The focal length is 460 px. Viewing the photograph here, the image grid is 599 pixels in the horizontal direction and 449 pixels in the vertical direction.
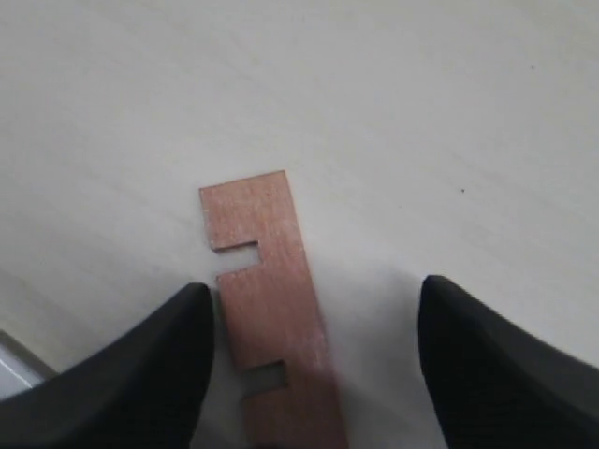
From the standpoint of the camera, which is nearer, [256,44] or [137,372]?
[137,372]

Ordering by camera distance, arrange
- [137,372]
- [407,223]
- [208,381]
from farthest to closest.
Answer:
[407,223] → [208,381] → [137,372]

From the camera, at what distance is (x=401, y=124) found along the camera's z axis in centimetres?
14.3

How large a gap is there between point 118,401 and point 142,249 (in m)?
0.07

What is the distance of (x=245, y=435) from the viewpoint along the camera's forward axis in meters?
0.12

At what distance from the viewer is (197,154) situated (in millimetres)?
138

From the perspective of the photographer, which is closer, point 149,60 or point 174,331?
point 174,331

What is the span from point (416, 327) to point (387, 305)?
0.01m

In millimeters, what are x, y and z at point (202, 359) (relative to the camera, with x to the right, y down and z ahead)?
(-23, 36, 109)

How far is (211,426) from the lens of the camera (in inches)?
4.83

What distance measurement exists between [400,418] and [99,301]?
8.8 centimetres

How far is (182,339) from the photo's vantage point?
0.310 feet

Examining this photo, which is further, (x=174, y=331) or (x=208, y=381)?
(x=208, y=381)

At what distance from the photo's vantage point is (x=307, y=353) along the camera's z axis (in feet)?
0.41

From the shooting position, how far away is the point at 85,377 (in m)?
0.07

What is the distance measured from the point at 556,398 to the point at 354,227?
78 mm

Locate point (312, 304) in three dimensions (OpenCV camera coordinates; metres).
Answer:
(0.004, 0.028, 0.131)

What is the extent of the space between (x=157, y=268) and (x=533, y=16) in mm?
145

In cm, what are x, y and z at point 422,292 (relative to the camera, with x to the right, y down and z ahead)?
(3.1, 2.2, 11.5)

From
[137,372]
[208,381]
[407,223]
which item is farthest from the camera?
[407,223]

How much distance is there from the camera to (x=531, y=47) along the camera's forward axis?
0.15 m

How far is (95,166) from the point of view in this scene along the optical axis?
135 mm

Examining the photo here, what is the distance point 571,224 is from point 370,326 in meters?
0.07
